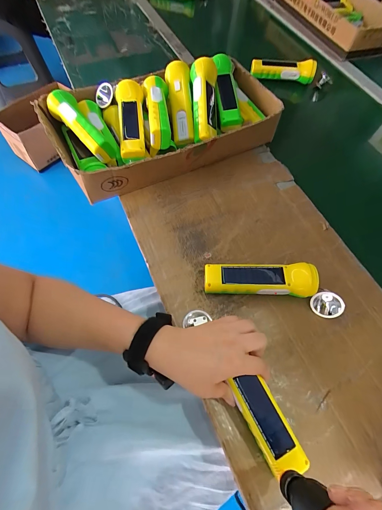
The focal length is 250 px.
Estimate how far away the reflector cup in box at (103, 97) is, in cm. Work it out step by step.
Edges: (104, 82), (104, 109)
Real span ≈ 5.3 cm
Span in pixels = 109 - 82 = 27 px
Distance = focal length · real span / span in pixels = 250 · 5.3 / 27 = 49.1 cm
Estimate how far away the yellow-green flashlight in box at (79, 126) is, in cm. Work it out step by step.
Edges: (47, 95), (116, 164)
Real span ≈ 17.2 cm
Span in pixels = √((116 - 47)² + (164 - 95)²) = 98 px
Distance = focal length · real span / span in pixels = 250 · 17.2 / 98 = 43.9 cm
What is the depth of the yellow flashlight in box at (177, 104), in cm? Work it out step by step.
Edges: (175, 60), (182, 147)
Real span ≈ 16.8 cm
Span in pixels = √((182 - 175)² + (147 - 60)²) = 87 px
Distance = focal length · real span / span in pixels = 250 · 16.8 / 87 = 48.3 cm
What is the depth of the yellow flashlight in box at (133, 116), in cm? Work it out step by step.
Edges: (127, 79), (135, 161)
Real span ≈ 15.1 cm
Span in pixels = √((135 - 127)² + (161 - 79)²) = 82 px
Distance = focal length · real span / span in pixels = 250 · 15.1 / 82 = 46.0 cm
